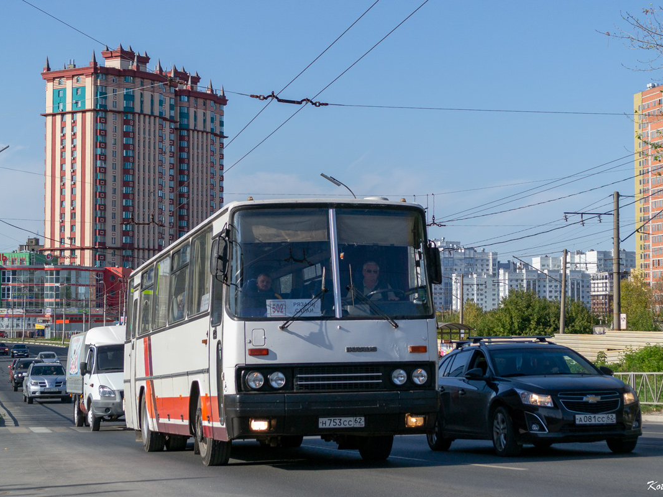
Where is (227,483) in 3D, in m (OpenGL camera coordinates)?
(-1.10, -2.50, -9.86)

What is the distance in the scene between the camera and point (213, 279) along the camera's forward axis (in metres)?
10.8

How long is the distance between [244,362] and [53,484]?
8.42ft

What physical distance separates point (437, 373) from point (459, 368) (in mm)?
3845

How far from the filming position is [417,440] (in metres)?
17.0

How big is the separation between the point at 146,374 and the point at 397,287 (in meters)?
6.51

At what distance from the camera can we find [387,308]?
10353 millimetres

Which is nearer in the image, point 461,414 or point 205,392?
point 205,392

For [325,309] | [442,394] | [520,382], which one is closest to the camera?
[325,309]

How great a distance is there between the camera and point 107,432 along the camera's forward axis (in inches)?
941

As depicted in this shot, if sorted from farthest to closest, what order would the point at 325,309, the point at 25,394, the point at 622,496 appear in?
the point at 25,394 → the point at 325,309 → the point at 622,496

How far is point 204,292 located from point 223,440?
1820mm

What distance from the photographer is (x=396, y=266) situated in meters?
10.5

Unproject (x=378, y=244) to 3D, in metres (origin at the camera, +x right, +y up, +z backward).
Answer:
(0.53, 0.05, -10.54)

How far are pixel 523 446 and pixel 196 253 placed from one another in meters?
5.88

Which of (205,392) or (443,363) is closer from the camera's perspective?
(205,392)

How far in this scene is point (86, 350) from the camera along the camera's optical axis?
31.6 meters

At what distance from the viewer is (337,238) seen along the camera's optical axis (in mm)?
10516

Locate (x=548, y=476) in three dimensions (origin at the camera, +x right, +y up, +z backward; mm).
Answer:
(2236, -2355, -9568)

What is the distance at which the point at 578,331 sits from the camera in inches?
3117

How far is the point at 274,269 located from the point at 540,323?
7177 centimetres

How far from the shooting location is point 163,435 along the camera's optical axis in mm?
15275

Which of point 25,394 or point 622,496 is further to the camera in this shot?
point 25,394
